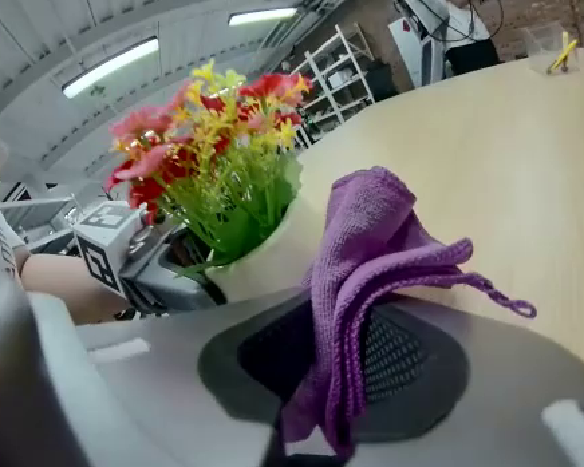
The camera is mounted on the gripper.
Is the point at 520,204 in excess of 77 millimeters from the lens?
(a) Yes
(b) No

(a)

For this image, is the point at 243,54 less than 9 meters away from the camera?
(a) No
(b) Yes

(b)

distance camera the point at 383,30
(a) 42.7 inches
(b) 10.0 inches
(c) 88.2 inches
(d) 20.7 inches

(c)

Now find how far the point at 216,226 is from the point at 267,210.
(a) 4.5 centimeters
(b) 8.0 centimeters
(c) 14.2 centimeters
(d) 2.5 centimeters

(a)

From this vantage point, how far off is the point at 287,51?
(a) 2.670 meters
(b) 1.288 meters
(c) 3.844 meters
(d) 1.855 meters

(c)

